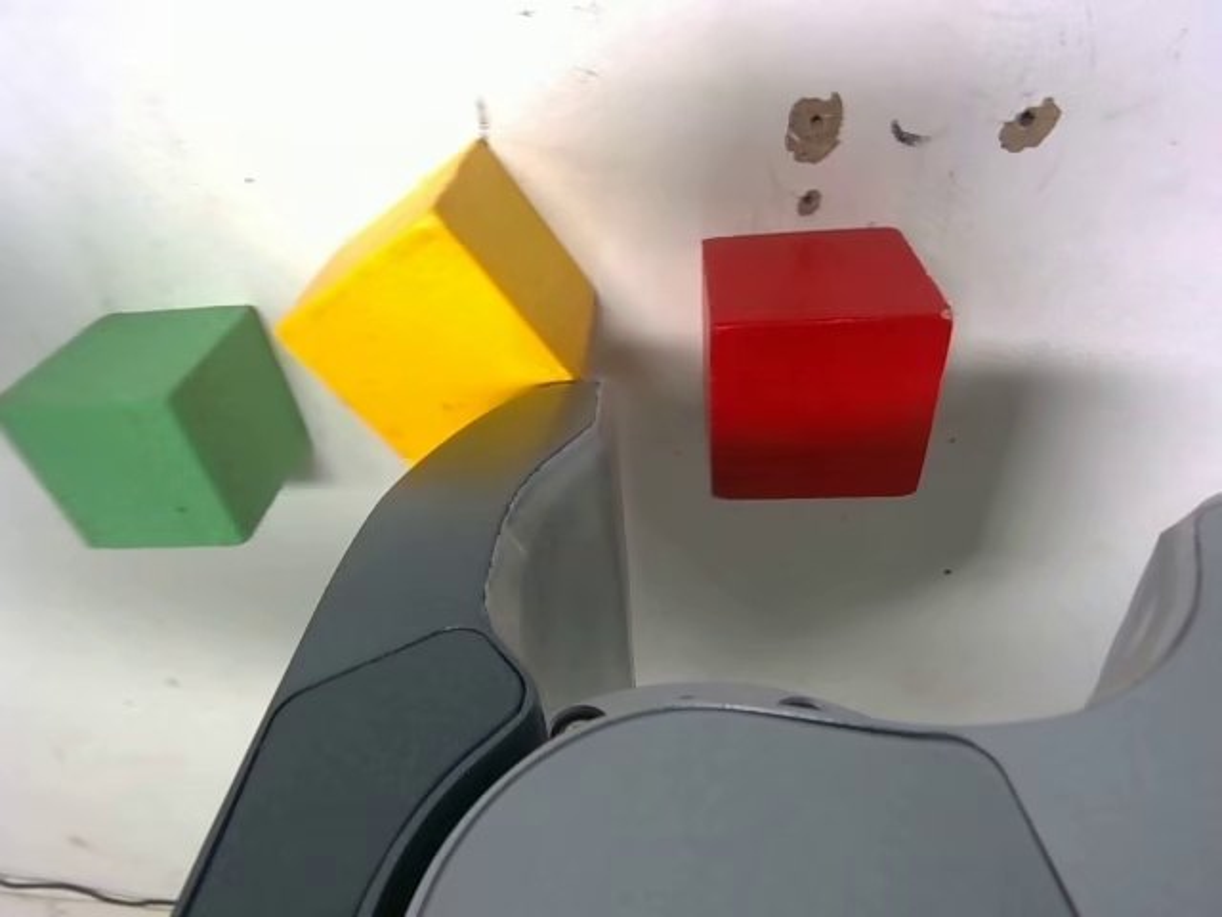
[request] Which direction, right or left from the camera's perspective, does the green cube at [159, 425] travel if someone pushes it directly toward the red cube at [825, 323]?
[reply] Right.
[request] From the camera's view, the space between the green cube at [159, 425] and the small matte yellow cube at [455, 306] lies on which side of the green cube at [159, 425], left or right?
[reply] Right.
[request] From the camera's view, would pushing the red cube at [825, 323] on its left side make it slide toward the small matte yellow cube at [455, 306]?
[reply] No.
